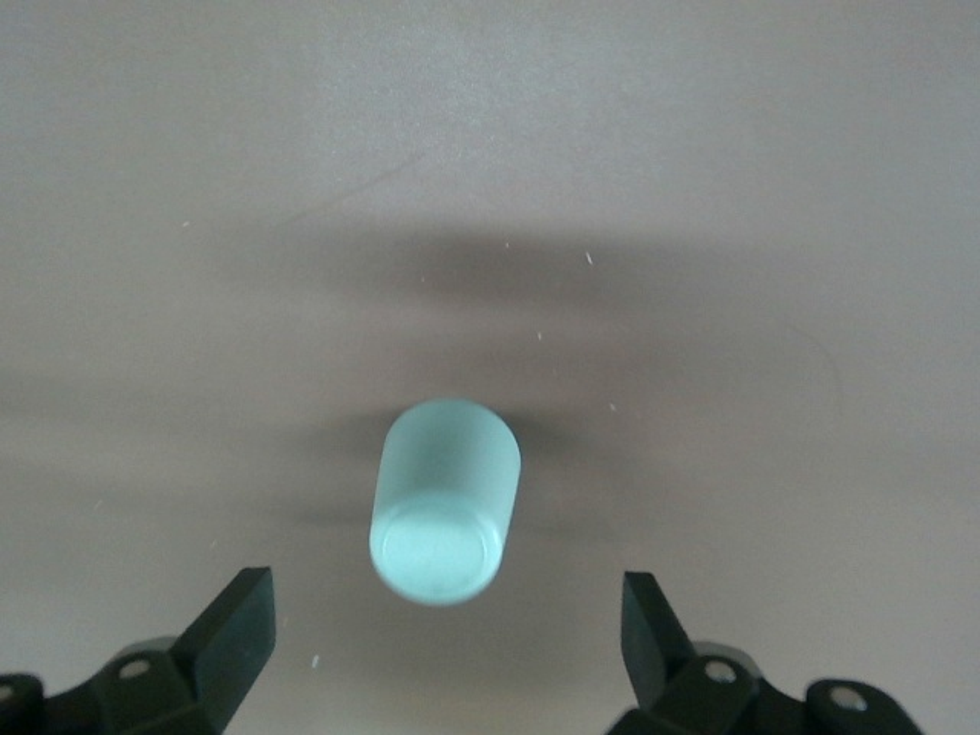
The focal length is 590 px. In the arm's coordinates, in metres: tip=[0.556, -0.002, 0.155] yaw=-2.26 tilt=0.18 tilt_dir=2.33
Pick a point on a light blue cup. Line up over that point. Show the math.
Light blue cup: at (450, 458)
Where the gripper would land: (476, 397)
Error right in the picture ≈ -0.010 m
Error up in the picture ≈ -0.012 m
Picture right, in the arm's axes = (cos(yaw), sin(yaw)) = (cos(-2.26), sin(-2.26)) = (-0.636, -0.772)
Picture up, in the arm's axes = (-sin(yaw), cos(yaw)) = (0.772, -0.636)
Move = error right × picture right + error up × picture up = -0.010 × (-0.636, -0.772) + (-0.012) × (0.772, -0.636) = (-0.003, 0.015) m
New position = tip + move = (0.556, -0.002) + (-0.003, 0.015) = (0.553, 0.013) m
Distance to move = √((-0.003)² + 0.015²) = 0.015 m
Already lined up (within 0.02 m)? 0.015 < 0.02, so yes
